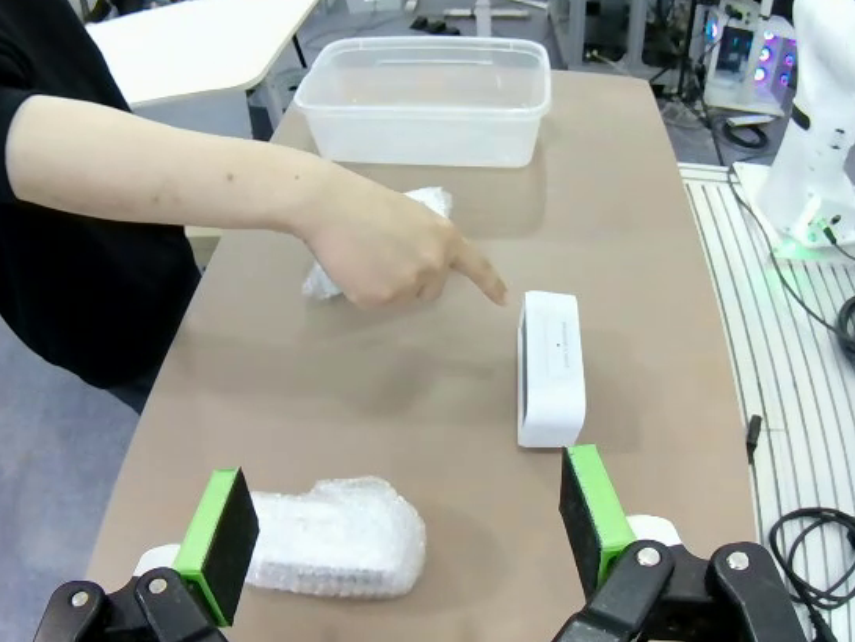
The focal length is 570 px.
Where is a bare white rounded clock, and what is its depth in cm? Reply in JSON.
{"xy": [551, 368], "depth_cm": 45.6}
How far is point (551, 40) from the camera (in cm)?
285.2
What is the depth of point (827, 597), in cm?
43.4
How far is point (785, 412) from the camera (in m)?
0.607
